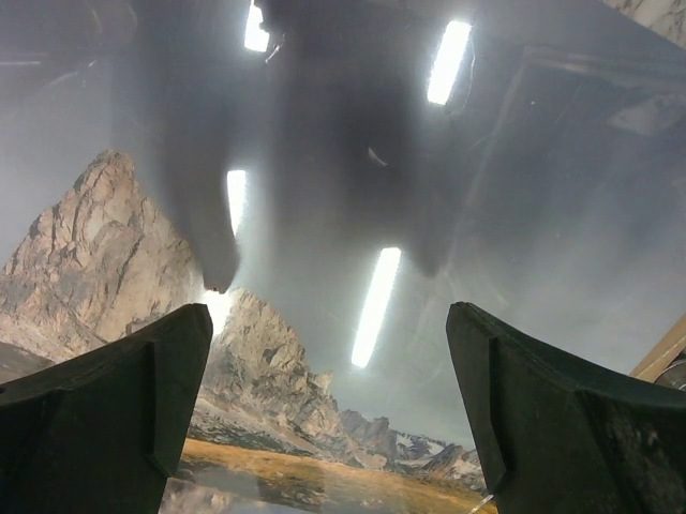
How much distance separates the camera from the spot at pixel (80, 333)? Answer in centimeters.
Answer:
I'd say 16.6 centimeters.
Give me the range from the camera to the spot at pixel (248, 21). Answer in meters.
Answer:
Looks like 0.119 meters.
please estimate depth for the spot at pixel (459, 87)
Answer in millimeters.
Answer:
Depth: 132 millimeters.
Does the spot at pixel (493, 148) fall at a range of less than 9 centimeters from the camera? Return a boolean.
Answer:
false
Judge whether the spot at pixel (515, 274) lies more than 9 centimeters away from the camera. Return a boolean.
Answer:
true
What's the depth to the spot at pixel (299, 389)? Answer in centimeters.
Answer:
18.9 centimeters, roughly.
